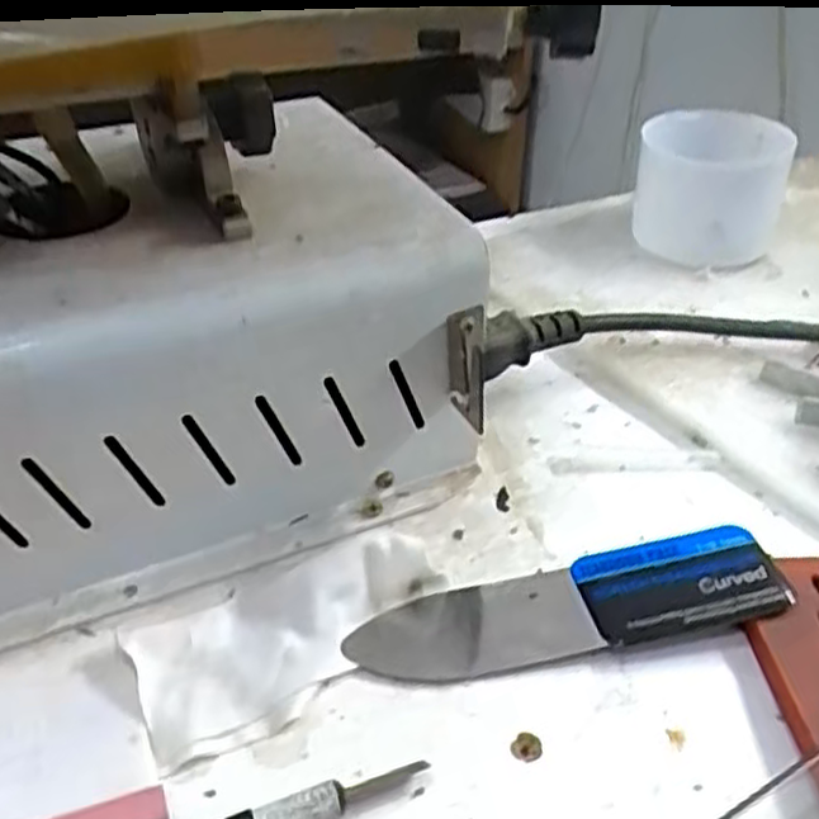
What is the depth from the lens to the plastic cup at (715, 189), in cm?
41.2
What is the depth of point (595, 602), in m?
0.25
